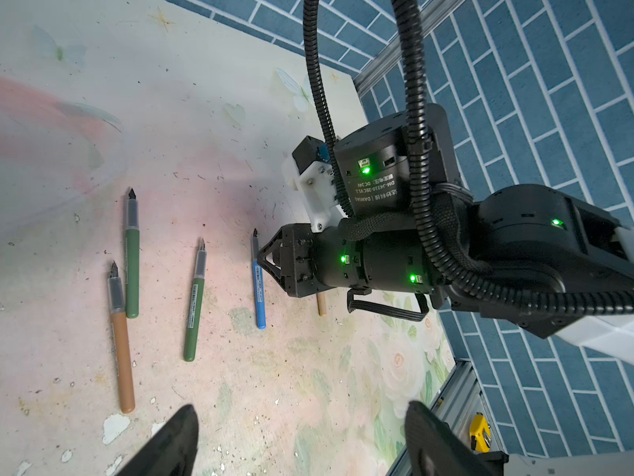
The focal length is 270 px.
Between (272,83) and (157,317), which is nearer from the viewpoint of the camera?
(157,317)

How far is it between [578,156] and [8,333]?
0.774 m

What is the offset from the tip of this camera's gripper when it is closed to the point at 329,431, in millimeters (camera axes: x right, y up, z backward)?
(22, -182, -246)

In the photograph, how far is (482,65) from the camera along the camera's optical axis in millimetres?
565

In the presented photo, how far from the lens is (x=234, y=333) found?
0.956 ft

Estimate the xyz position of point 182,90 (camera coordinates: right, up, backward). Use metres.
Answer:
(-0.174, 0.176, -0.343)

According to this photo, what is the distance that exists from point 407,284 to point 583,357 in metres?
0.580

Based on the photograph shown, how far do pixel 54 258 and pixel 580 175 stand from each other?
0.745 metres

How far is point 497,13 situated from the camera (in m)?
0.540

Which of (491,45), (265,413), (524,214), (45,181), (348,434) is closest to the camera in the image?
(524,214)

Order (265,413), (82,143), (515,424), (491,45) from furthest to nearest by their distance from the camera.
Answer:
(515,424) > (491,45) > (265,413) > (82,143)

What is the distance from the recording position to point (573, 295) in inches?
5.15

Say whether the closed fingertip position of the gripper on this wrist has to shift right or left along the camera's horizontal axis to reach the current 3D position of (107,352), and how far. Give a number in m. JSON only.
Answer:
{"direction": "left", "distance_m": 0.174}

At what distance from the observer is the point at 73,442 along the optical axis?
0.182 metres

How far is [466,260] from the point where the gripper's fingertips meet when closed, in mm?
112

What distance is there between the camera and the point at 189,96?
347mm

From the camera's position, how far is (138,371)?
222 mm

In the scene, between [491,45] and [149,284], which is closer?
[149,284]

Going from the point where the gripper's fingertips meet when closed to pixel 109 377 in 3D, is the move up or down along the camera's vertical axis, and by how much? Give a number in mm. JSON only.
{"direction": "down", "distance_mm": 53}

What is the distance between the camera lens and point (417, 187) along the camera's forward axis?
5.98 inches

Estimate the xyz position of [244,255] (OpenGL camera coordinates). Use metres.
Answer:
(-0.093, -0.022, -0.331)

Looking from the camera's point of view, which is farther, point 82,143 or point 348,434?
point 348,434

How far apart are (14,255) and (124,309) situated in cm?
8.5

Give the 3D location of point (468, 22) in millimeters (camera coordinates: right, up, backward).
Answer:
(294, 394, -570)

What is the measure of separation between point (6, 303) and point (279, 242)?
0.704ft

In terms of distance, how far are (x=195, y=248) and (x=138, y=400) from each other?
143 millimetres

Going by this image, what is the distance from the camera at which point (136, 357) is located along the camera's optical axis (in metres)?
0.224
